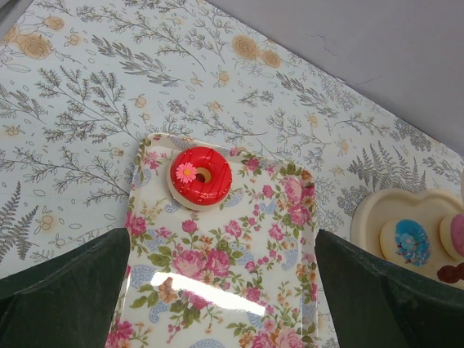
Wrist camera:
[INFO] lens-to-red donut located at [200, 173] distance: 330 millimetres
[INFO] the red donut located at [200, 173] real width: 67 millimetres
[INFO] lens-to-floral tray distance: 320 millimetres
